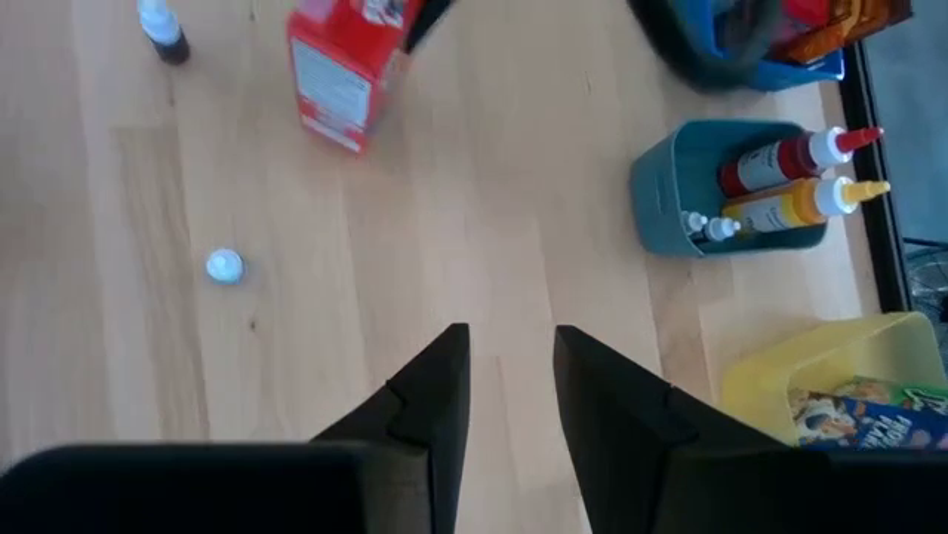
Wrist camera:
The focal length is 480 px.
How far should the jaws open to grab the small bottle near (794, 157)?
A) 2.3 centimeters
B) 3.3 centimeters
C) 1.6 centimeters
B
Guess how far the small bottle near (794, 157) is from the lens.
A) 23.6 centimeters
B) 36.8 centimeters
C) 15.1 centimeters
B
Estimate how far from the lens the yellow tray near (883, 346) is.
A) 84.7 centimeters
B) 44.1 centimeters
B
